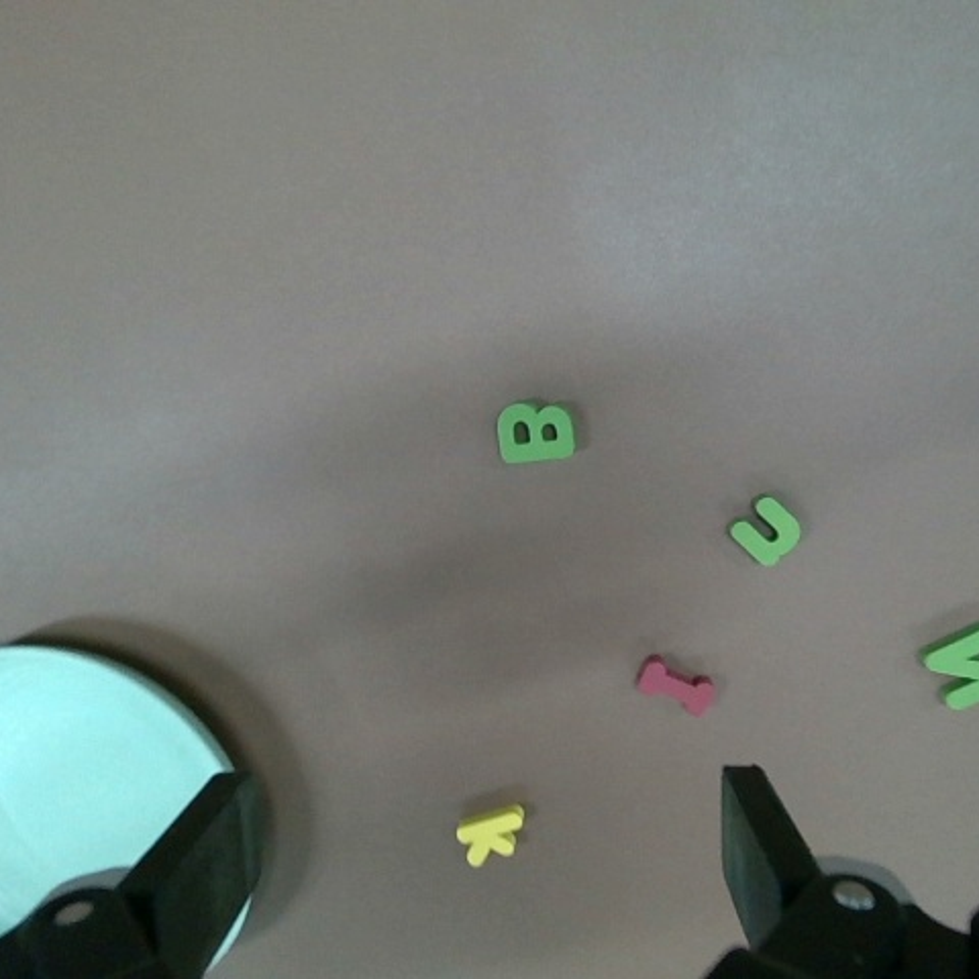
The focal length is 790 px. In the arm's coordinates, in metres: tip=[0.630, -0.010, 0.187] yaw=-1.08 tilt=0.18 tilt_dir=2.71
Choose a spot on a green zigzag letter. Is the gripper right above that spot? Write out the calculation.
Green zigzag letter: at (953, 657)
Spot straight below the gripper: (576, 533)
Gap right in the picture: about 0.161 m
Gap up in the picture: about -0.050 m
Picture right, in the arm's axes = (cos(yaw), sin(yaw)) = (cos(-1.08), sin(-1.08)) = (0.471, -0.882)
Picture up, in the arm's axes = (-sin(yaw), cos(yaw)) = (0.882, 0.471)
Move = gap right * picture right + gap up * picture up = 0.161 * (0.471, -0.882) + (-0.050) * (0.882, 0.471) = (0.032, -0.166) m
Target = tip + move = (0.630, -0.010) + (0.032, -0.166) = (0.662, -0.176) m
Length of the move = sqrt(0.032^2 + (-0.166)^2) = 0.169 m
Lined up (within 0.02 m)? 0.169 >= 0.02, so no
